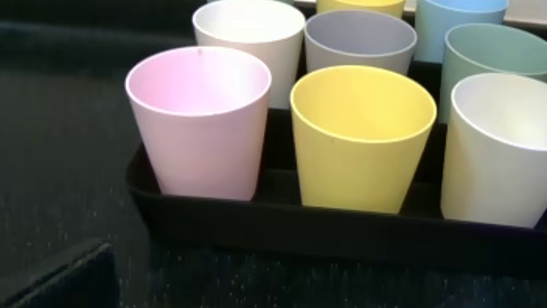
To help a person at the camera spot the yellow cup at (362,108), should I tell them it's left or right of the white cup at (521,123)?
left
With the camera looking straight north, which compass direction, west or east, leads from the white cup at (521,123) toward the yellow cup at (362,108)?
west
